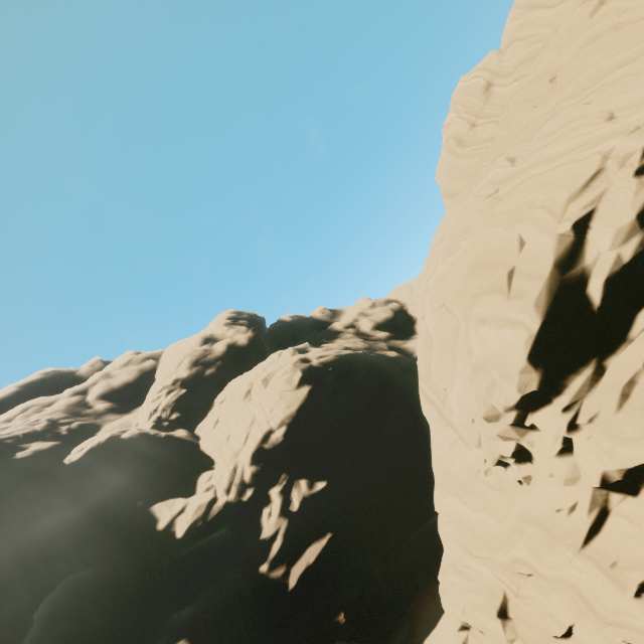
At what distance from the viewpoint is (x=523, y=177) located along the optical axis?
536 inches

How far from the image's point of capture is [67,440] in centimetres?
6088

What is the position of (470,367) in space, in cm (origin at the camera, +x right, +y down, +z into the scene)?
(697, 215, 1512)

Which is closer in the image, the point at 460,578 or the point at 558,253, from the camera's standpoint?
the point at 558,253

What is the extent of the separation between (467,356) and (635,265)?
22.3ft

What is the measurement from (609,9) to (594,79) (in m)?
5.17

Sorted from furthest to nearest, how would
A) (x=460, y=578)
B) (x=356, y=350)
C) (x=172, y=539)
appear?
1. (x=356, y=350)
2. (x=172, y=539)
3. (x=460, y=578)

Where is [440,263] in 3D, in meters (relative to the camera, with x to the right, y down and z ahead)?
(6.31, -3.14, 17.17)

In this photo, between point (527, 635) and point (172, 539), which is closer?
point (527, 635)

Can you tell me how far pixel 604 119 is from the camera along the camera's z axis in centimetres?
1234

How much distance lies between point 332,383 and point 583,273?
46012mm

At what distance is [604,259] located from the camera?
11.2 m

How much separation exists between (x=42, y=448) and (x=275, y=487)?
43229 mm

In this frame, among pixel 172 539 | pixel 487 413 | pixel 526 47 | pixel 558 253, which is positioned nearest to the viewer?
pixel 558 253

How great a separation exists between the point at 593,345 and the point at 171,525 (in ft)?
170

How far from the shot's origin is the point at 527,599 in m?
15.4

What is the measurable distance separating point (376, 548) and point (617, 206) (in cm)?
4630

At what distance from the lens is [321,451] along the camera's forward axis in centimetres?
4719

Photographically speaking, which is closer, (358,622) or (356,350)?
(358,622)

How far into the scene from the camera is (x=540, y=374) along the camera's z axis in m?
12.3

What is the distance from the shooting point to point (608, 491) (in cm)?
1252

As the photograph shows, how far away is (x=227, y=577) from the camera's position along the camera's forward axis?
39.4 metres

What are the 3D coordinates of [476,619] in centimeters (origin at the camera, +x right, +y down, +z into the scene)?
(782, 1506, 1631)
